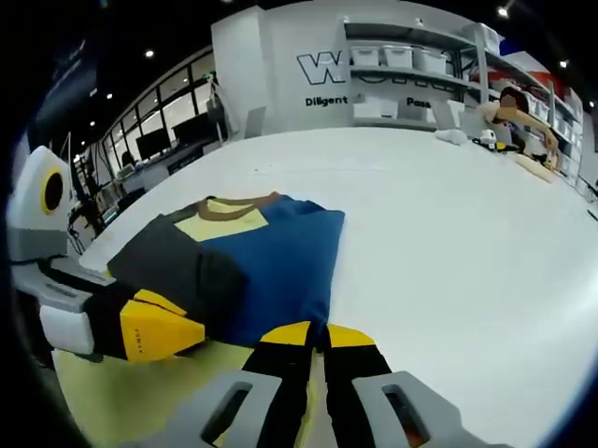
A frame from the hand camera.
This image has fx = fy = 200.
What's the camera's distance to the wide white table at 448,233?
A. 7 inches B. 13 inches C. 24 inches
A. 7 inches
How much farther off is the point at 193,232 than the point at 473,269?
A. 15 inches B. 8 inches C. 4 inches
C. 4 inches
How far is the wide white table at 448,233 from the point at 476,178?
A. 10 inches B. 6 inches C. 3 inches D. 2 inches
A. 10 inches
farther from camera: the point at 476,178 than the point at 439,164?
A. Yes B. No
B. No
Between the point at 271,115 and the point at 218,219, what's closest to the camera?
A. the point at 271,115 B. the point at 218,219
B. the point at 218,219
